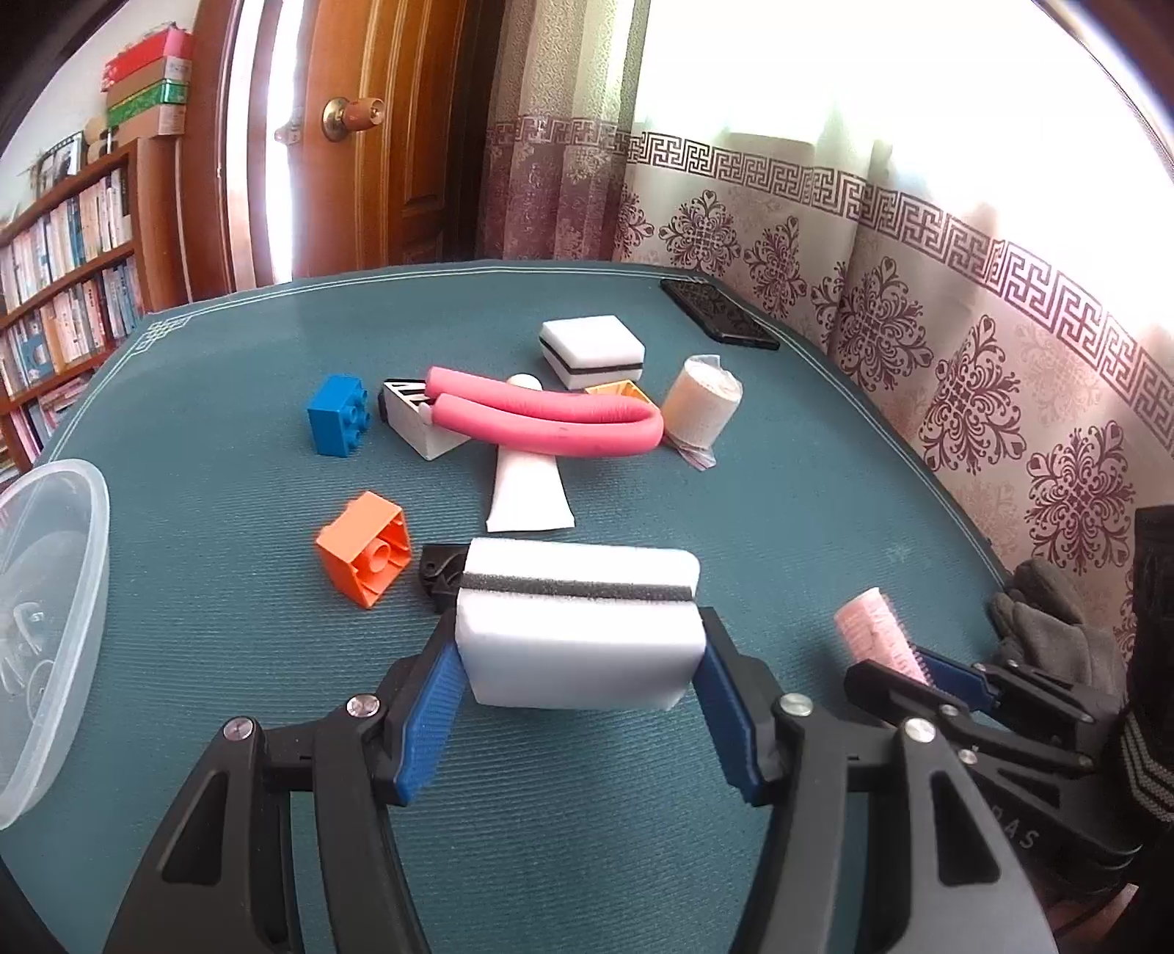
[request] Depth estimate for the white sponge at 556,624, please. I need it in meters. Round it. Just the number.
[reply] 0.10
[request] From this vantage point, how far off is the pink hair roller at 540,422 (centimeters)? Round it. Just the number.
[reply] 20
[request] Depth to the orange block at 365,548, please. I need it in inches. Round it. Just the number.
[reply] 6
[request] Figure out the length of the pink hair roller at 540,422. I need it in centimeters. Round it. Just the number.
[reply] 10
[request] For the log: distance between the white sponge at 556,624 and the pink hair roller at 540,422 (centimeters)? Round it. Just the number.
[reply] 12
